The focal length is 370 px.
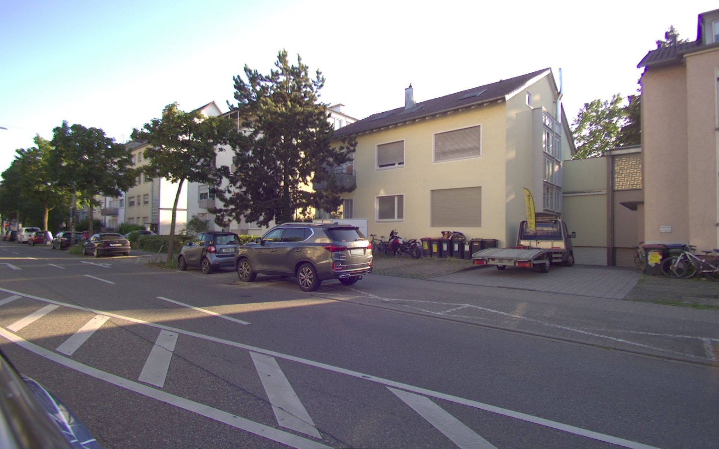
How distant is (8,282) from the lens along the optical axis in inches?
403

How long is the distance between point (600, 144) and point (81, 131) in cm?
5662

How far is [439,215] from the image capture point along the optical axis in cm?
2023

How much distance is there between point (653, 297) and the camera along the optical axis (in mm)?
8794

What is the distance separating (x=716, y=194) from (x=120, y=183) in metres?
30.4

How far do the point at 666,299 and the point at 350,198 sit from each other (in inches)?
697

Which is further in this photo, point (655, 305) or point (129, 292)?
point (129, 292)

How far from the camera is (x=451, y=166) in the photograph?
19.7m

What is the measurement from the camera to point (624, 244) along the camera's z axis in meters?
23.8

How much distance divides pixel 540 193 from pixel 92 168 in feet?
89.3

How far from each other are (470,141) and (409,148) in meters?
3.57

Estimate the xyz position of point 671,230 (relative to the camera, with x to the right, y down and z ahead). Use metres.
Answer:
(11.67, 0.26, 13.74)

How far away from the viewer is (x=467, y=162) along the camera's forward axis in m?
19.1

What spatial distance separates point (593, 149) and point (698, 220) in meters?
40.7

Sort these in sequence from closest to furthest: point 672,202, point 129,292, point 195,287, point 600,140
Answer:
point 129,292
point 195,287
point 672,202
point 600,140

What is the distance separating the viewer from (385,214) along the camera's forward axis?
2263 centimetres

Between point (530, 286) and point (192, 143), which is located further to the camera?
point (192, 143)

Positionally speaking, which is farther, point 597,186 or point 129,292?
point 597,186

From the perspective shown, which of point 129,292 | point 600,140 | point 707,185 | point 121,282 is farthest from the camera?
point 600,140

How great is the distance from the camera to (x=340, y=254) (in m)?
9.52

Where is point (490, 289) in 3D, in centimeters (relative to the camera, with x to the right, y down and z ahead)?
(378, 177, 1034)

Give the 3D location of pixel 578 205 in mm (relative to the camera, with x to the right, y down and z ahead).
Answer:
(15384, -1200, 25579)

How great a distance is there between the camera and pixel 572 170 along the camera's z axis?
85.3 feet
